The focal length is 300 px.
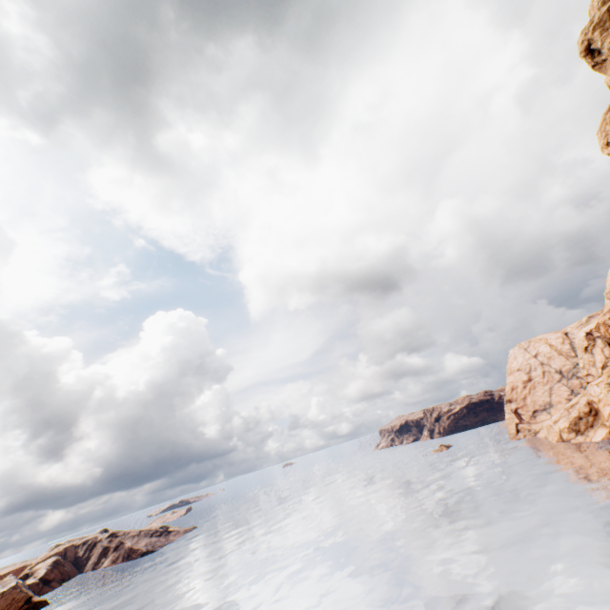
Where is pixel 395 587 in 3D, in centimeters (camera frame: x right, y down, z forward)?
(1067, 3347, 3612)

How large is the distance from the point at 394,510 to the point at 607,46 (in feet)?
248

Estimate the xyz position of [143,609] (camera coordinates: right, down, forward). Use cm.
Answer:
(-2883, 5435, 5444)

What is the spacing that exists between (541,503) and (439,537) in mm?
16058

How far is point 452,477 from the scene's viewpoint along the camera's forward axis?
2965 inches

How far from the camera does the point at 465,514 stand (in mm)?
50781

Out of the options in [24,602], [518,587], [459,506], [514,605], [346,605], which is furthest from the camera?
[24,602]

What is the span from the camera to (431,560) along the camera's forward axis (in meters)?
39.5

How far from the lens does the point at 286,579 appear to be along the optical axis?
157 feet

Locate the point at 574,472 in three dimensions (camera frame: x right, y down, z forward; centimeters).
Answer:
(4745, 2948, 5375)

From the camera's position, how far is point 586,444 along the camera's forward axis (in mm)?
67250

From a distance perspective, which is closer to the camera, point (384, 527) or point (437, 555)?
point (437, 555)

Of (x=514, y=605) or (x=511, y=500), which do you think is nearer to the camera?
(x=514, y=605)

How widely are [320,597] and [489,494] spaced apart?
3645 cm

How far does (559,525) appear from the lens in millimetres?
38062

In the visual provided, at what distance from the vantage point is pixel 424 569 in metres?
38.0

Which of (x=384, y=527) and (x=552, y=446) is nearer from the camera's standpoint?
(x=384, y=527)

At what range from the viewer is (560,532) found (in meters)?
36.5

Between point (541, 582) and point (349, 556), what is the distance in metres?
28.9

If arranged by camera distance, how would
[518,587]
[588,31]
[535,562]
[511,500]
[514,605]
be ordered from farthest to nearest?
[511,500] → [535,562] → [518,587] → [514,605] → [588,31]

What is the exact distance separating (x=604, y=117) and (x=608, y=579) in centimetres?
3765

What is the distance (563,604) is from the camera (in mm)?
25656

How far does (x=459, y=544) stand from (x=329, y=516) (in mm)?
43489
